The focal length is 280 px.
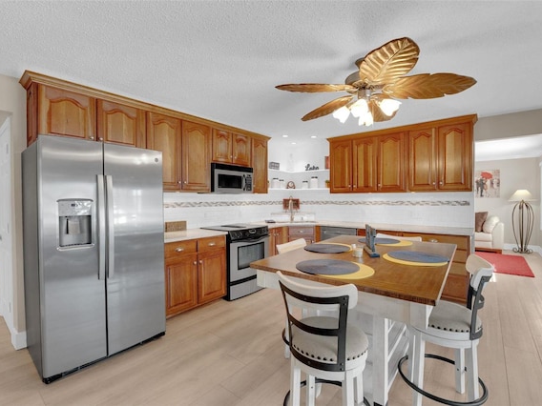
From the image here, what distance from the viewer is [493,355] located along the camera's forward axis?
2.45 metres

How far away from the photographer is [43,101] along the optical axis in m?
2.41

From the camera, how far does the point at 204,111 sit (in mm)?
3491

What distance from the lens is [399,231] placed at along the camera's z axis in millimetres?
3909

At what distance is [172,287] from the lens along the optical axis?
3.06m

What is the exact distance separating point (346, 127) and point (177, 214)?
278 cm

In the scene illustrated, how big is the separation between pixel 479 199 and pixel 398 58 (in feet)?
25.9

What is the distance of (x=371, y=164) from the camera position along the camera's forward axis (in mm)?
4523

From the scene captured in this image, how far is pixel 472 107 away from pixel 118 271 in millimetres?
4188

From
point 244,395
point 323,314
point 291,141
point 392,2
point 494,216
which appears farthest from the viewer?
point 494,216

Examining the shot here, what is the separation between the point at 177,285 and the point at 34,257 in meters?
1.33

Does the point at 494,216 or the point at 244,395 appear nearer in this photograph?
the point at 244,395

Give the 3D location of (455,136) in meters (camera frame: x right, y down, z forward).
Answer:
(2.46, -0.88, 3.83)

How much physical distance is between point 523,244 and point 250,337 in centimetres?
753

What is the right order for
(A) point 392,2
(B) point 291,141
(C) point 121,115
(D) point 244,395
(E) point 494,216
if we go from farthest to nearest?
(E) point 494,216, (B) point 291,141, (C) point 121,115, (D) point 244,395, (A) point 392,2

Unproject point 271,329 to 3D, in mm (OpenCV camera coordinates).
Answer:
(2, 1304, 2916)

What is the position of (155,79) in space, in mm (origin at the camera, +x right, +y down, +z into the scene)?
(-1067, -1135, 2578)

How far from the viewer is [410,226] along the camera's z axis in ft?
14.1

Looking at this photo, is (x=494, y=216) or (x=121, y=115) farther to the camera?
(x=494, y=216)

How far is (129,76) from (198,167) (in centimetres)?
141

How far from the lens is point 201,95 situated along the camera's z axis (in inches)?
117

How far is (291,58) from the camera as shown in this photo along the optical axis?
2.20 meters

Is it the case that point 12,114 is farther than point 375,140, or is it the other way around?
point 375,140
